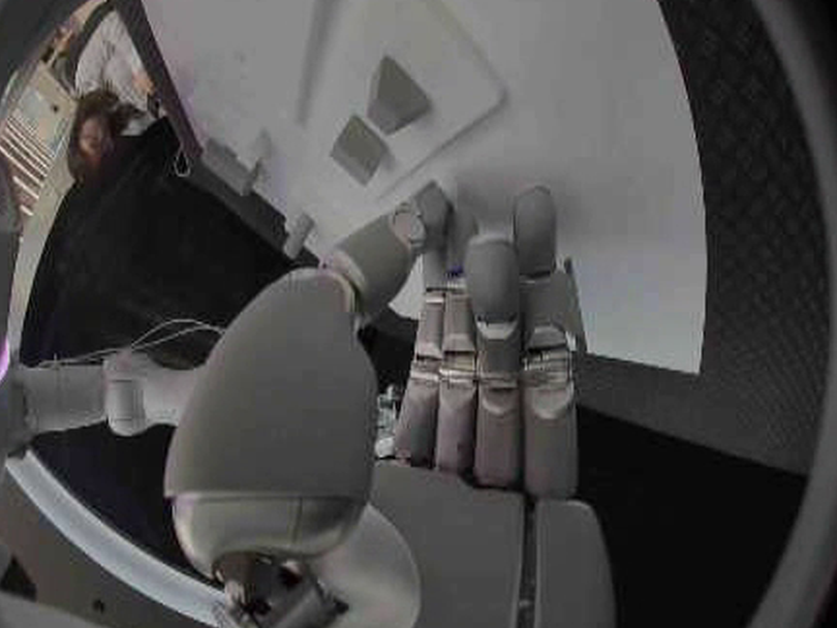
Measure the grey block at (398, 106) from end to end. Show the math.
Real size ≈ 1.8 cm
Edges: (372, 80), (413, 121)
Size in pixels = √((413 − 372)² + (121 − 80)²) = 58 px
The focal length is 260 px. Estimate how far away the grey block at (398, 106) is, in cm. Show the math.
Depth = focal length × real size / size in pixels = 260 × 1.8 / 58 = 8.1 cm
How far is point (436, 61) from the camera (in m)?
0.068
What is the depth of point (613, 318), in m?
0.115
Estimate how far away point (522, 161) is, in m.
0.088
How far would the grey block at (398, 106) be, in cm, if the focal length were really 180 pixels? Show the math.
Depth = focal length × real size / size in pixels = 180 × 1.8 / 58 = 5.6 cm
